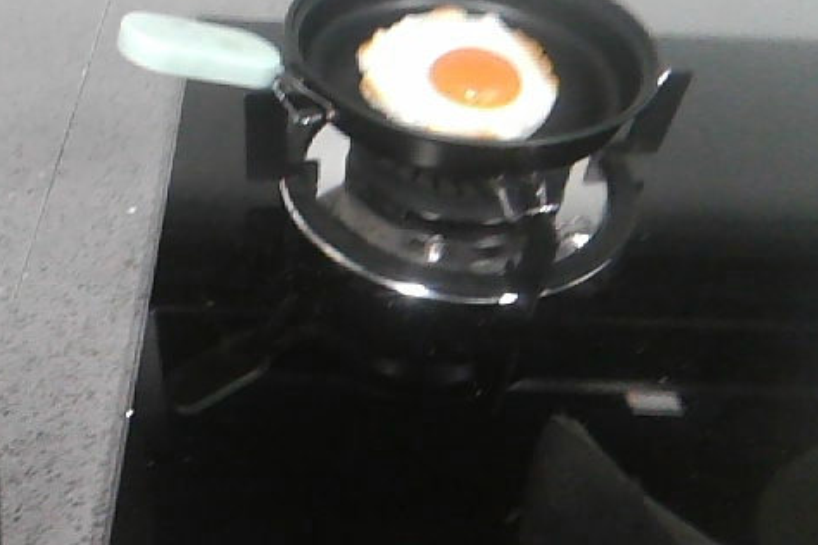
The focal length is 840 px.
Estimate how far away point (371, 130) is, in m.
0.34
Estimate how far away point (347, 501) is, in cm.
31.7
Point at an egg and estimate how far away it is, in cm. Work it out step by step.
Location: (447, 69)
Endpoints: (357, 51), (557, 93)
Size in pixels = √((557 − 357)² + (93 − 51)²) = 204 px
Real size ≈ 9.2 cm
Depth = focal length × real size ÷ size in pixels = 840 × 9.2 ÷ 204 = 37.9 cm
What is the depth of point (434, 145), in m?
0.33
